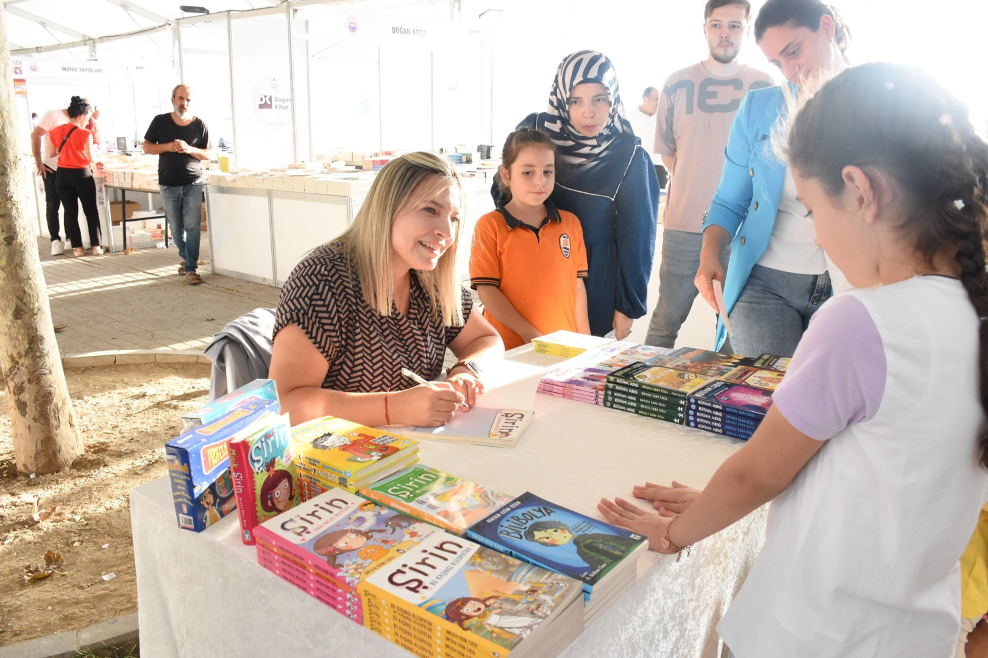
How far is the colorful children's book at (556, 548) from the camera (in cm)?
96.4
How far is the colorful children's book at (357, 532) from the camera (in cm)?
97.8
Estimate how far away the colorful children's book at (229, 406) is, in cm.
116.9
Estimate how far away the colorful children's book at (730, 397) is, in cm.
151.7
